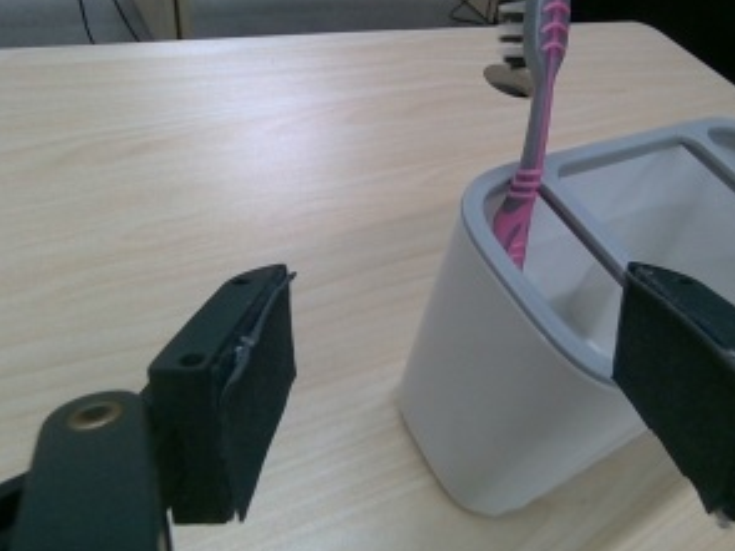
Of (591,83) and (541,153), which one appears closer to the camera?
(541,153)

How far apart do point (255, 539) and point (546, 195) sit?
0.493 feet

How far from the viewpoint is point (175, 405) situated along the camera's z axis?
7.0 centimetres

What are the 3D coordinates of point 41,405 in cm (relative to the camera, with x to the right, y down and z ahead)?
(-12.0, 4.8, 20.8)

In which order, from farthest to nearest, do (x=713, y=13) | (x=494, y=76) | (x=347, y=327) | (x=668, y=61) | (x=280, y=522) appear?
(x=713, y=13)
(x=668, y=61)
(x=494, y=76)
(x=347, y=327)
(x=280, y=522)

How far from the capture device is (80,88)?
0.33 meters

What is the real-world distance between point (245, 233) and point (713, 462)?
0.23m

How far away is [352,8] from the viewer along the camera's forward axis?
1836mm

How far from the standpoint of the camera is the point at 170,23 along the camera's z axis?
1398 mm

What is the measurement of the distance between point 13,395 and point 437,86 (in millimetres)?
320

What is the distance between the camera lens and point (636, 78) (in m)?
0.47

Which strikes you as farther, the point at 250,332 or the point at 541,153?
the point at 541,153

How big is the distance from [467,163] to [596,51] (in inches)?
9.92

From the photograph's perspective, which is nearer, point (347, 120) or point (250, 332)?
point (250, 332)

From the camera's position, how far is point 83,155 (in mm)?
292

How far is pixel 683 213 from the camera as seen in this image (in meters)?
0.21

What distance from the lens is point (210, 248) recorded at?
0.27 metres

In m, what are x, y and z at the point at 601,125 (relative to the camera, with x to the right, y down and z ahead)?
(0.181, -0.115, 0.402)

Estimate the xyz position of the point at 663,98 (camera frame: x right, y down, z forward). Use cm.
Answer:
(25.9, -15.4, 45.1)

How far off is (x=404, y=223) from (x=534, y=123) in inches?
6.29

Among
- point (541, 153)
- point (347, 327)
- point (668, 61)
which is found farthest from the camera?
point (668, 61)

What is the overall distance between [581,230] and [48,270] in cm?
22.1

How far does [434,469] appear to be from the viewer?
0.21 m
